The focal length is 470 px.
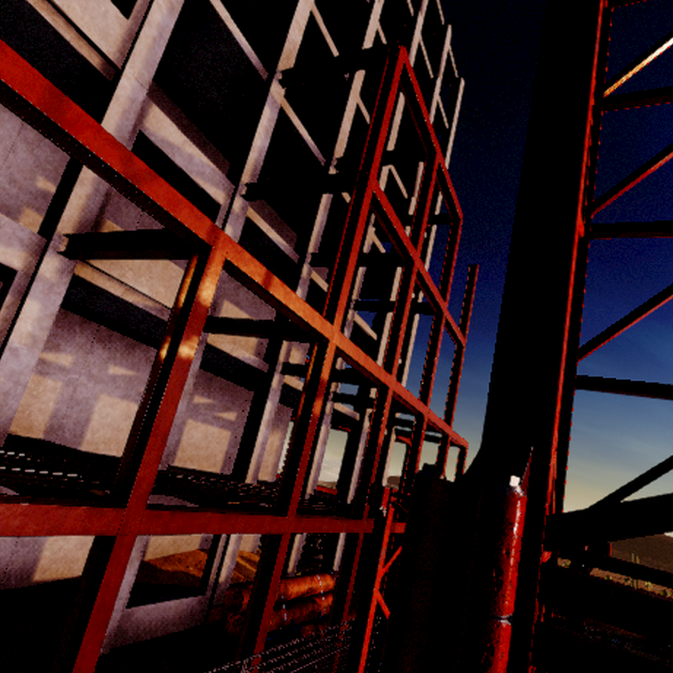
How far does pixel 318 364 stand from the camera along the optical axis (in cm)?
1014

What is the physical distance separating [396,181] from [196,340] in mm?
19721

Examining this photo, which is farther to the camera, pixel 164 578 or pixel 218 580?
pixel 164 578

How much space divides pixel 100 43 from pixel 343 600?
13.9 m

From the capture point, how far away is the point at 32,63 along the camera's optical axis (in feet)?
31.2

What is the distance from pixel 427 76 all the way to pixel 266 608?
28060 mm

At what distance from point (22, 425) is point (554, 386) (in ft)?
46.7

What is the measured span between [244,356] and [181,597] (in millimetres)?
6817

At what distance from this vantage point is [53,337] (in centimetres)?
1266

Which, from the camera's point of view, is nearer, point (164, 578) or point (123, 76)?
point (123, 76)

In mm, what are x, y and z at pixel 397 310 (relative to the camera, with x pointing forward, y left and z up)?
(14362, -1827, 796)

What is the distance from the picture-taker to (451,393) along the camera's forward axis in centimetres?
2092

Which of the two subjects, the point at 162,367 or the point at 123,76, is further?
the point at 123,76

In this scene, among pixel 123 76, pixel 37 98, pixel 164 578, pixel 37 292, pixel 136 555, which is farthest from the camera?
pixel 164 578

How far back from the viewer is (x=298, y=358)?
79.0 feet

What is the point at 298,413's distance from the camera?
984cm

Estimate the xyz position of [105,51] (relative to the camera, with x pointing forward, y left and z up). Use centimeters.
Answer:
(925, 467, 573)

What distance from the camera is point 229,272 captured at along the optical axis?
7.60 metres

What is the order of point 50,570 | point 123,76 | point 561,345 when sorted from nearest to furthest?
point 561,345
point 123,76
point 50,570

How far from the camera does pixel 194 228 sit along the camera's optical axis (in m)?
6.37

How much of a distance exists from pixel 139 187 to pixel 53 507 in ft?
12.3

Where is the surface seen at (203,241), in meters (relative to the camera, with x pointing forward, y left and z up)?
(6.95, 2.02, 1.43)

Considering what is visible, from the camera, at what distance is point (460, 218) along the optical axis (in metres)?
19.0
